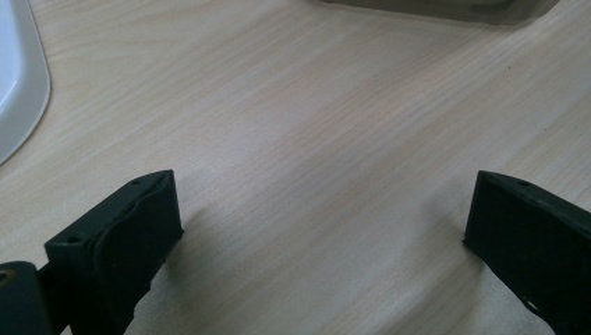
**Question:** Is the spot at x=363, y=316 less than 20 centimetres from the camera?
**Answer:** yes

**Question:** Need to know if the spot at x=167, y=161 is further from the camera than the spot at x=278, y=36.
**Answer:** no

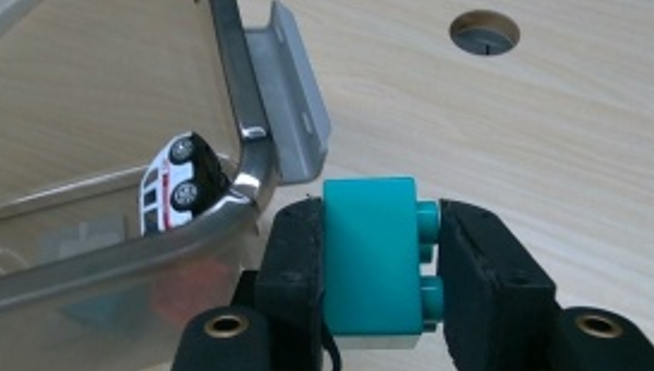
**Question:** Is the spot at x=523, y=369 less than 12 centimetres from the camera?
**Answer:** yes

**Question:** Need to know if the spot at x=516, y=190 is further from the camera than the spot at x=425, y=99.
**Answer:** no

